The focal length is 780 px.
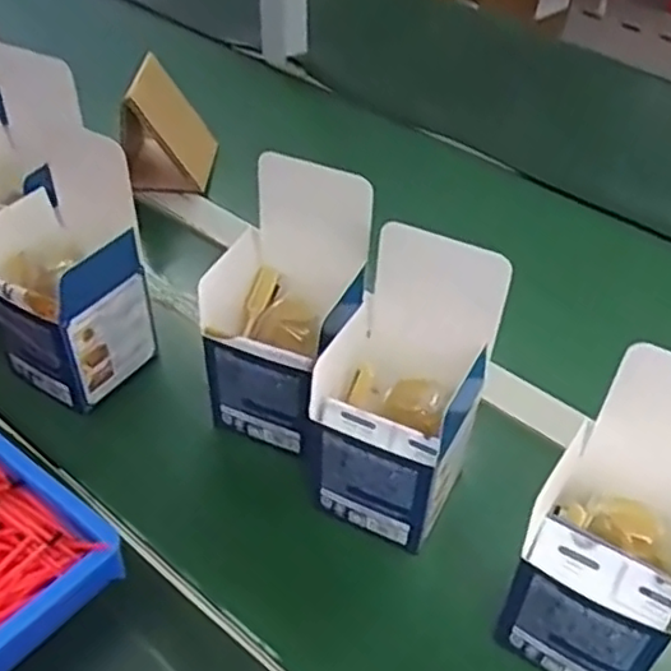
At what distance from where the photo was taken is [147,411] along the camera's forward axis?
1.916 ft

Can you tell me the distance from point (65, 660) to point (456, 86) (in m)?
0.805

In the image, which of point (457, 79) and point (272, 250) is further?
point (457, 79)

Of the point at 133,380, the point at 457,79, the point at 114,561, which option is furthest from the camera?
the point at 457,79

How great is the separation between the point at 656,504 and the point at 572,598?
8.0 cm

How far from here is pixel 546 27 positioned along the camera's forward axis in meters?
2.342

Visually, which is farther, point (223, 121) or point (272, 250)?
point (223, 121)

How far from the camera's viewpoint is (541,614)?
0.410 meters

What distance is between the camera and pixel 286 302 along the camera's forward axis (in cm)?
54.5

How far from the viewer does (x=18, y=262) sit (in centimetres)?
55.5

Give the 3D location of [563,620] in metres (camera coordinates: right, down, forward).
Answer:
(0.120, 0.151, 0.404)

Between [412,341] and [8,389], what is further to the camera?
[8,389]

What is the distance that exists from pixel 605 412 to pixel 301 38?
0.711 m

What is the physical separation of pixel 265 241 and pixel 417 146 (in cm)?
52.0

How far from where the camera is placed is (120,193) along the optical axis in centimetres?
55.9

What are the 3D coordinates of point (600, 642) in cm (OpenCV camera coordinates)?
(13.8, 16.0, 39.7)

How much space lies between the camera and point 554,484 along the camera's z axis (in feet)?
1.320

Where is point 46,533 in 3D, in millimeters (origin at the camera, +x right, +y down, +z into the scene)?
(-169, 116, 452)

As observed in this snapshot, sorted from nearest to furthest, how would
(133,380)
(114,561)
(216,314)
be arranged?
(114,561), (216,314), (133,380)

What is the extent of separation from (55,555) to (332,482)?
171mm

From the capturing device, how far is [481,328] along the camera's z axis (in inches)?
17.87

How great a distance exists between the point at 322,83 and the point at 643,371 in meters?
0.688

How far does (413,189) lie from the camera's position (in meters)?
1.026
